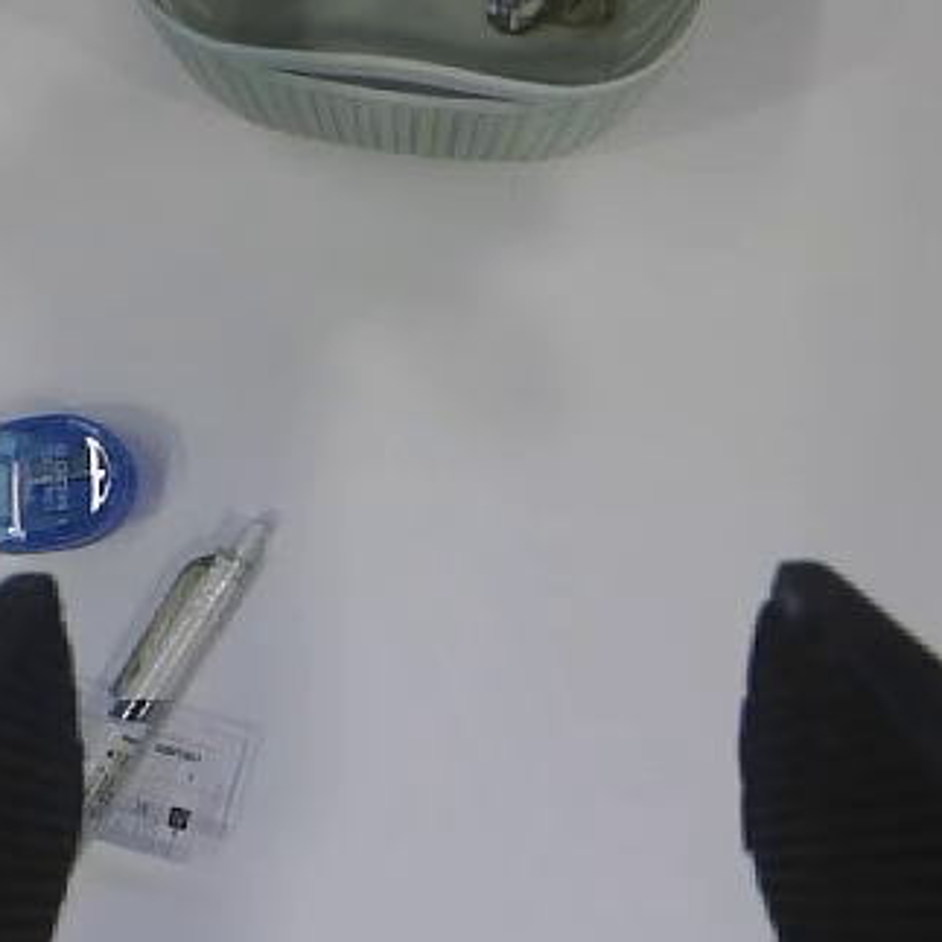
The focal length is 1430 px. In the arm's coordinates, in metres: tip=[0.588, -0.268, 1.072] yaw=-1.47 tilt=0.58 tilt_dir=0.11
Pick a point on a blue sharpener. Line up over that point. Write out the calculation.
Blue sharpener: at (53, 473)
Spot straight below the gripper: (390, 548)
Gap right in the image ≈ -0.091 m
Gap up in the image ≈ 0.022 m
Image right, in the arm's axes = (cos(yaw), sin(yaw)) = (cos(-1.47), sin(-1.47)) = (0.101, -0.995)
Image up, in the arm's axes = (-sin(yaw), cos(yaw)) = (0.995, 0.101)
Move = gap right × image right + gap up × image up = -0.091 × (0.101, -0.995) + 0.022 × (0.995, 0.101) = (0.013, 0.093) m
Target = tip + move = (0.588, -0.268) + (0.013, 0.093) = (0.601, -0.175) m
Length of the move = √(0.013² + 0.093²) = 0.094 m
Lined up to begin with (within 0.02 m)? 0.094 ≥ 0.02, so no
